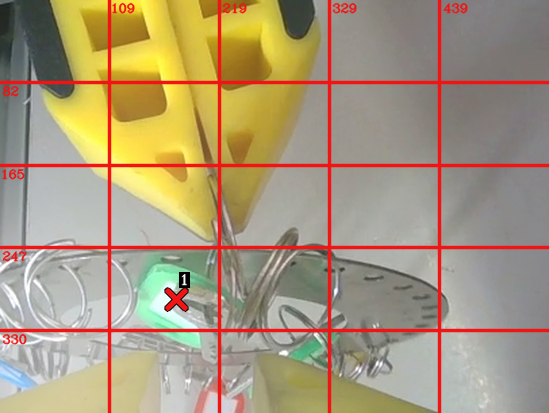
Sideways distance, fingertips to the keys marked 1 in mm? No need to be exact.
left 7
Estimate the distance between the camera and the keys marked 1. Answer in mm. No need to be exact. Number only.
109
